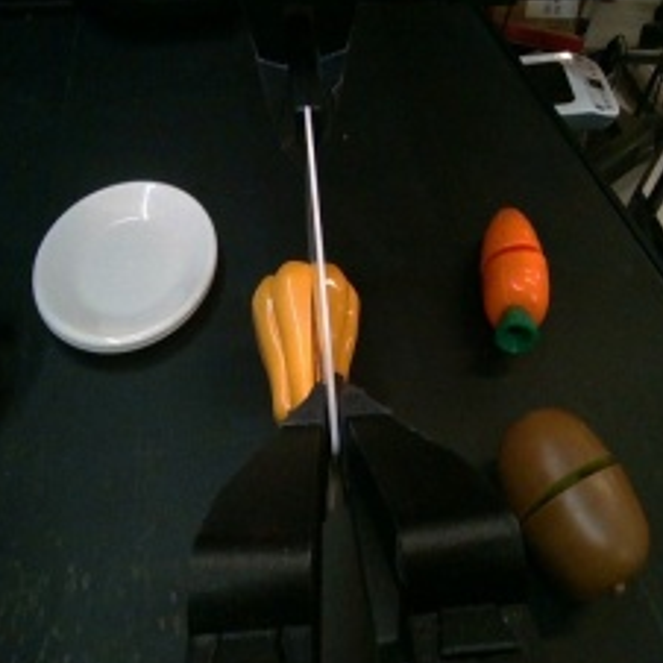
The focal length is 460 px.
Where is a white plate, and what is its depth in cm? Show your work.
Pixel: (124, 265)
Endpoints: (36, 266), (215, 266)
Apparent size = 215 - 36 = 179 px
True size ≈ 10.4 cm
Depth = focal length × true size / apparent size = 460 × 10.4 / 179 = 26.7 cm
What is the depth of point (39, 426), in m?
0.237
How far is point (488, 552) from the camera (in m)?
0.072
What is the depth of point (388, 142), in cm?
37.1
